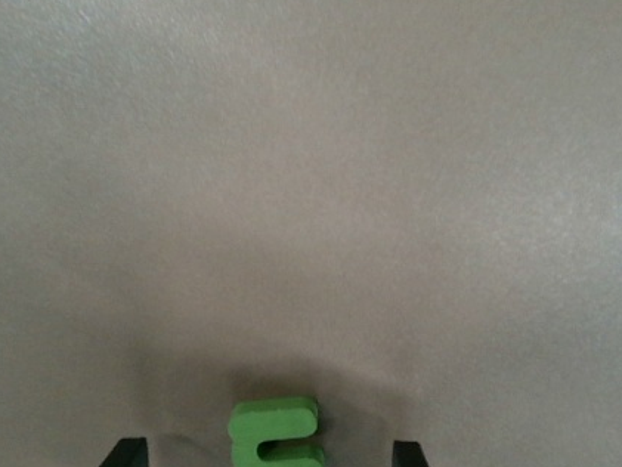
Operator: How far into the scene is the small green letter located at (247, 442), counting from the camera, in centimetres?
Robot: 15.1
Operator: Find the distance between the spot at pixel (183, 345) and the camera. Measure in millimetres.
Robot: 155
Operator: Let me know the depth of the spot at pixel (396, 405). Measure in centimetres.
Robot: 15.6
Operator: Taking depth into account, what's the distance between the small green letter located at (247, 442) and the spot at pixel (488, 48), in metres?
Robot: 0.119
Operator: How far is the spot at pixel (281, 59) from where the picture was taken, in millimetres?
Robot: 147
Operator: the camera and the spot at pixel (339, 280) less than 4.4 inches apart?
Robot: no
